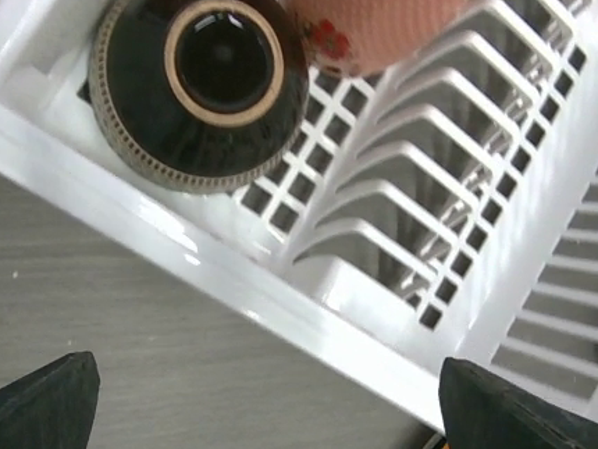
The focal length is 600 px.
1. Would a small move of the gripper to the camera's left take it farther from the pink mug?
yes
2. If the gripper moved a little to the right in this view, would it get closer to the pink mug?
yes
